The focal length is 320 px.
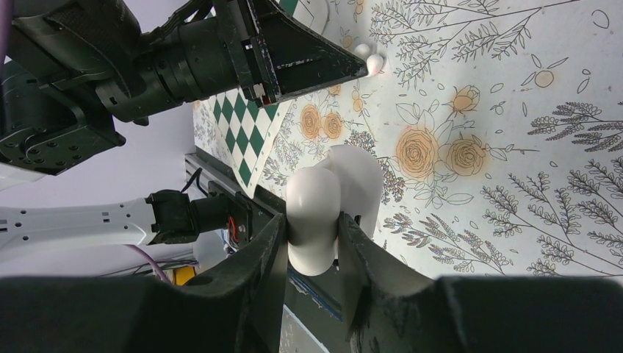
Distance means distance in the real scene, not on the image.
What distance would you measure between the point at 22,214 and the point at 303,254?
1.404ft

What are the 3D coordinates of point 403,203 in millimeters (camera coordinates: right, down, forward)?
(76, 20, 272)

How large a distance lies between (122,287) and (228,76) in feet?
0.772

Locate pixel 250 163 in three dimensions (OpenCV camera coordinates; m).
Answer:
(-0.101, -0.026, 0.507)

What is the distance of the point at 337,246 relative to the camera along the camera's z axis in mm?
145

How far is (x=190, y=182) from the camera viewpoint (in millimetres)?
730

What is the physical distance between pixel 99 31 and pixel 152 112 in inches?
2.93

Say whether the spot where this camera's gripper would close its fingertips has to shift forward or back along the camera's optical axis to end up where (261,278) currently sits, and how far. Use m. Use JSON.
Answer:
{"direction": "back", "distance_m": 0.070}

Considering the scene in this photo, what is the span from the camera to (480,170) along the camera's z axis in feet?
0.706

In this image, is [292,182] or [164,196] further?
[164,196]

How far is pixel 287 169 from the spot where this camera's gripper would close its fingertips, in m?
0.274

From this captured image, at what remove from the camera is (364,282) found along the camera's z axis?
0.226ft

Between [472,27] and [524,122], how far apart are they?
7.1 centimetres

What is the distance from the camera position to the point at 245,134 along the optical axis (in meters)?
0.510

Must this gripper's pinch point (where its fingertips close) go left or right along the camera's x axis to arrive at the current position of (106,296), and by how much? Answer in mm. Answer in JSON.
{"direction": "left", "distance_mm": 21}

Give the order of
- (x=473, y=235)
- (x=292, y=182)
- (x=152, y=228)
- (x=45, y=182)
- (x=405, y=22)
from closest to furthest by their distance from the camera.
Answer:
(x=292, y=182), (x=473, y=235), (x=405, y=22), (x=152, y=228), (x=45, y=182)

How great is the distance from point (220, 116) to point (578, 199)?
0.534 m

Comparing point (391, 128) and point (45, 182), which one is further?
point (45, 182)

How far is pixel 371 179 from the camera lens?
0.145 m

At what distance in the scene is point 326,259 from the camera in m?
0.145

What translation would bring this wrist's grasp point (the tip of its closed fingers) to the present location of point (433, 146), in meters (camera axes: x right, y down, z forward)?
(0.091, -0.044, 0.092)

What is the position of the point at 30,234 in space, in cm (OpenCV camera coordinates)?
(-34.5, 6.6, 38.1)

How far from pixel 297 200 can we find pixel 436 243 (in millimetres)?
165

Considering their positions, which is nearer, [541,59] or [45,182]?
[541,59]

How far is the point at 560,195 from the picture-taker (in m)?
0.179

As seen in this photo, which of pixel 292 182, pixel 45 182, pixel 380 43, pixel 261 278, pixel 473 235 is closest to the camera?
pixel 261 278

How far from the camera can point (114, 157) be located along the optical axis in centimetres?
74.2
